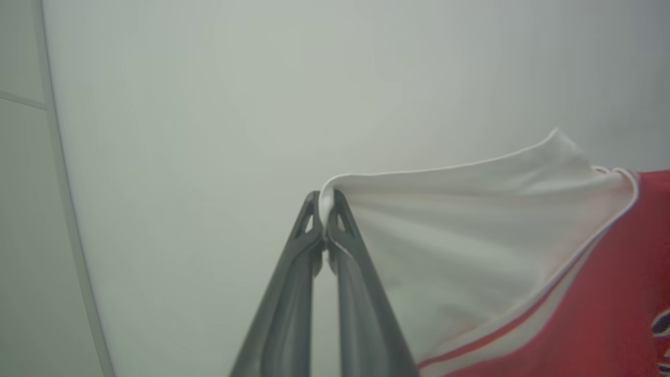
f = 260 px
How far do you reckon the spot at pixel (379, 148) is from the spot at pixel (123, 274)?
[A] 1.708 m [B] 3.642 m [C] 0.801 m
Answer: [C] 0.801 m
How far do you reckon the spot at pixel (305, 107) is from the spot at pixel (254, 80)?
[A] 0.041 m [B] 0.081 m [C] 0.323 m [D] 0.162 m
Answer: [D] 0.162 m
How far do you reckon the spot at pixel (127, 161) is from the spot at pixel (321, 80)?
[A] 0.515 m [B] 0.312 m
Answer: [A] 0.515 m
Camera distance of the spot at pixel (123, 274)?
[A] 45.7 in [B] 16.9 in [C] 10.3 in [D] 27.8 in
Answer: [D] 27.8 in
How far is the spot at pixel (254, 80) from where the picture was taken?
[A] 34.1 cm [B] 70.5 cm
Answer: [B] 70.5 cm
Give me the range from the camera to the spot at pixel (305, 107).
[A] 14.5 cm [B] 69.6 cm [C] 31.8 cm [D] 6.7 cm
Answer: [B] 69.6 cm
